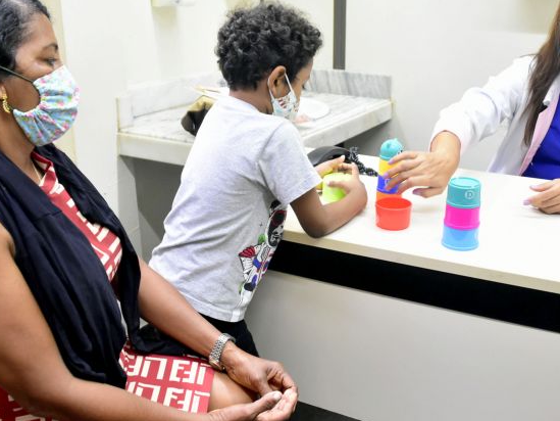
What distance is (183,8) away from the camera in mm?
2456

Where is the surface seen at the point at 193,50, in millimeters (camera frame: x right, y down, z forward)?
(-351, -647, 2562)

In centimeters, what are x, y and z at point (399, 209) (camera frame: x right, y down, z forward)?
(25, 0, 134)

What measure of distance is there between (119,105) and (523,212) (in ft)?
4.61

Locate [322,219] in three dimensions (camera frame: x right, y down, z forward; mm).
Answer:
(89, 18, 1314)

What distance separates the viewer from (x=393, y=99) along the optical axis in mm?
2812

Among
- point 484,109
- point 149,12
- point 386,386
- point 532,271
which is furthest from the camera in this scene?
point 149,12

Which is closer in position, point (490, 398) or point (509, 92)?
point (490, 398)

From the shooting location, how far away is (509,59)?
2.51 meters

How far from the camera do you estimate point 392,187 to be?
1.48 meters

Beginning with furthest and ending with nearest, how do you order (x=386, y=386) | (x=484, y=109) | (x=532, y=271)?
(x=484, y=109) → (x=386, y=386) → (x=532, y=271)

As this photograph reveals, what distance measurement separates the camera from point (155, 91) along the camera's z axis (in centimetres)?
239

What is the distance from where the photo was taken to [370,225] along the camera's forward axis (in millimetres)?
1400

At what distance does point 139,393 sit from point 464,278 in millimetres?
659

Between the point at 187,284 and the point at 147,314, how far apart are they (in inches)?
4.1

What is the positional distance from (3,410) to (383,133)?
2.18 m

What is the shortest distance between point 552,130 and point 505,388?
33.0 inches

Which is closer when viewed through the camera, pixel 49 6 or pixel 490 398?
pixel 490 398

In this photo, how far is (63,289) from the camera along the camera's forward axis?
97 cm

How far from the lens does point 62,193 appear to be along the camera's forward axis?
1.14 meters

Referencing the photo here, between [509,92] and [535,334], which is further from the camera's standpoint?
[509,92]

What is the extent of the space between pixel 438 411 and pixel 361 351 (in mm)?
203

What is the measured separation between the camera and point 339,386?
1.48 metres
